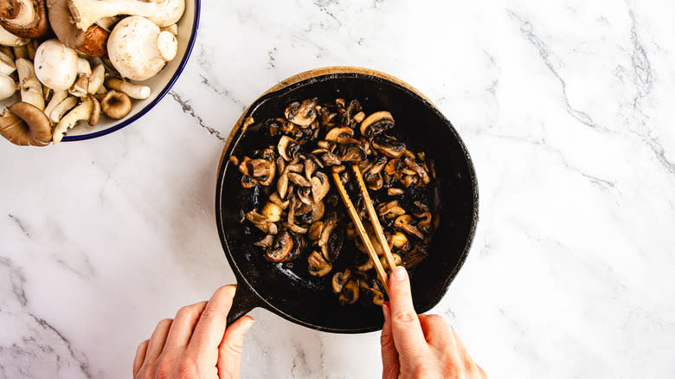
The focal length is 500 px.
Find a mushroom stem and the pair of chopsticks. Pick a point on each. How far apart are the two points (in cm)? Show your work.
Mushroom stem: pixel (29, 84), depth ≈ 37.1 cm
Pair of chopsticks: pixel (372, 221), depth ≈ 40.7 cm
Offset across the image ≈ 27.8 cm
Depth offset = 40.7 − 37.1 = 3.6 cm
Distance = √(offset across the image² + depth offset²) = √(27.8² + 3.6²) = 28.0 cm
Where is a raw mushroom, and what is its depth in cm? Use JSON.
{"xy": [140, 48], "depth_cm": 36.0}
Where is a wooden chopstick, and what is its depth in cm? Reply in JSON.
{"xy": [362, 231], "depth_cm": 40.5}
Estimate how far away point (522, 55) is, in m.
0.45
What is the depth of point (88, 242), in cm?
44.9
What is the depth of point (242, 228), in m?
0.41
